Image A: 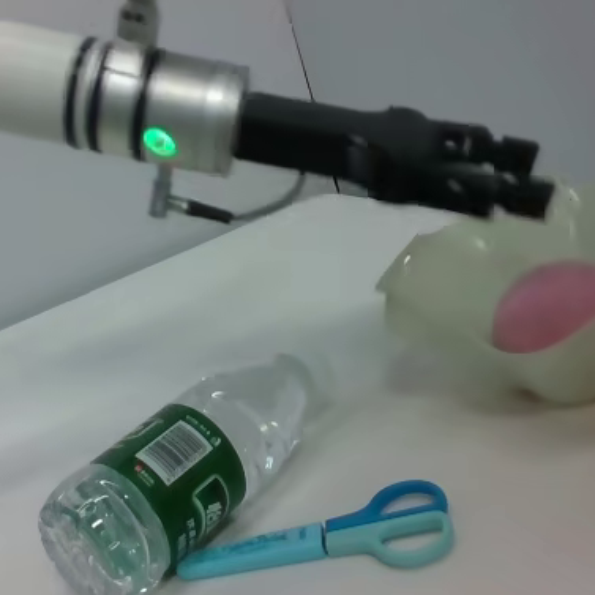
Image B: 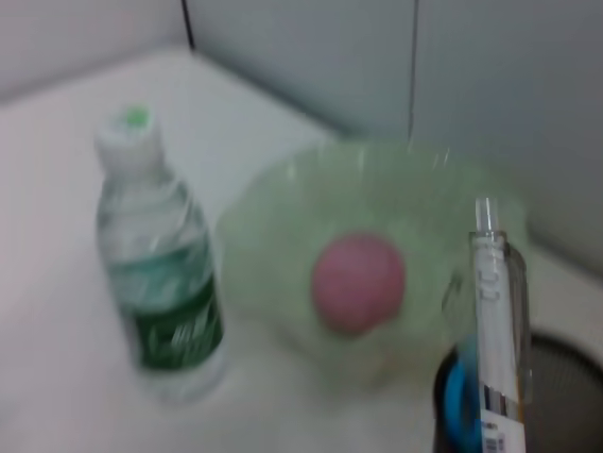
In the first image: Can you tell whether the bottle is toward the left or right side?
Left.
